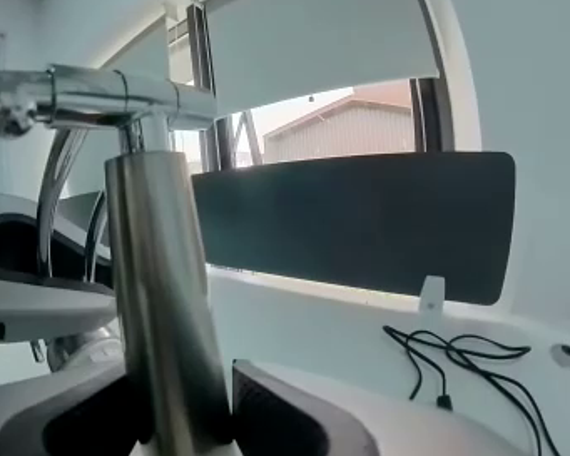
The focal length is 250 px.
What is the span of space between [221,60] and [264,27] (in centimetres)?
19.1

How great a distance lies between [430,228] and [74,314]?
0.475m

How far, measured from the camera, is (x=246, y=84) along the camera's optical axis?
78.5 centimetres

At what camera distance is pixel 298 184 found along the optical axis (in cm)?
49.6

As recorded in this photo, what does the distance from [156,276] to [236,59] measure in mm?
930

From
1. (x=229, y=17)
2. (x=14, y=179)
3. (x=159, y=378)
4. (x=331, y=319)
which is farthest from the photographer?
(x=14, y=179)

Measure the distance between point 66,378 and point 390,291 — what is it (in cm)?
49.0

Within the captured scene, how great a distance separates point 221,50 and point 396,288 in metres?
0.898

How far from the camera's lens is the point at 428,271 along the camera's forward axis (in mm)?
431

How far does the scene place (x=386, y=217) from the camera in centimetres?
44.5

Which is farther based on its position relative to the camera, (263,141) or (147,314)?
(263,141)

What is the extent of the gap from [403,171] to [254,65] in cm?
61.7

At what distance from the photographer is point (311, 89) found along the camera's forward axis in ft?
2.366

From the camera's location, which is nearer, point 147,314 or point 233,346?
point 147,314

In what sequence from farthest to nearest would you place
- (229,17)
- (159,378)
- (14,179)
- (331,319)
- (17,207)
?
(14,179), (229,17), (331,319), (17,207), (159,378)

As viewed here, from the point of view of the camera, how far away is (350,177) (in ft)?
1.499

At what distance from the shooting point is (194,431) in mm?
71

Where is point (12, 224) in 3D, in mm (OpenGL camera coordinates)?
(-154, 5, -90)

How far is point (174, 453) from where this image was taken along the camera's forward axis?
6.7cm

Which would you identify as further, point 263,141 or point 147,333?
point 263,141

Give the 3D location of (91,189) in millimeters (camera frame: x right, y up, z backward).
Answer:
(-1096, 246, -1160)

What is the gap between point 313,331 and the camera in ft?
1.249

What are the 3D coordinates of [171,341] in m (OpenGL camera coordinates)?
(-0.034, -0.036, -0.069)
